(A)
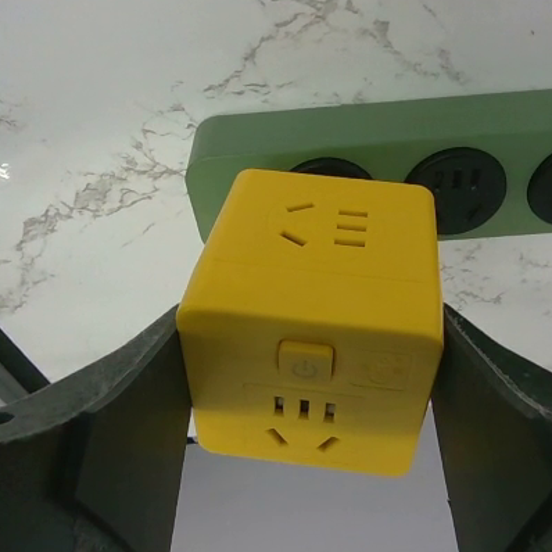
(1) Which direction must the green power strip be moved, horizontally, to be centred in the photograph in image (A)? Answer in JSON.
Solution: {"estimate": "left"}
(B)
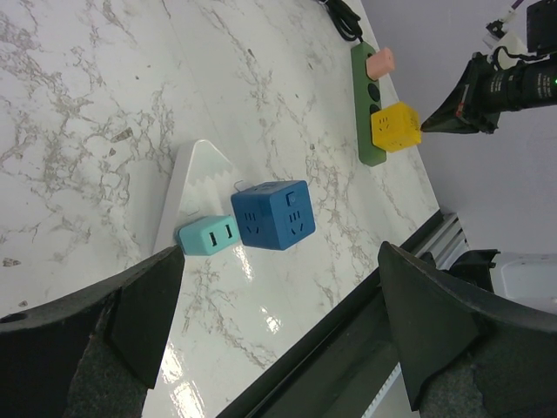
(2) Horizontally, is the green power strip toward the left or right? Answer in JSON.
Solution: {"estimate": "right"}
